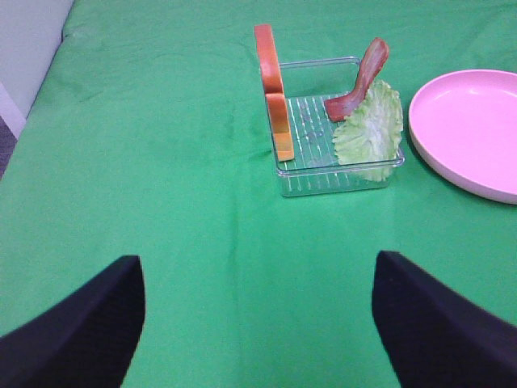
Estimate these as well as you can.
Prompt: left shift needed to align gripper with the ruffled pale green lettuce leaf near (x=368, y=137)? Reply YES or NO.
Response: NO

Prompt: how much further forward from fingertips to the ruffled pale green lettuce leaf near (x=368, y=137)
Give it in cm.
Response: 35.6

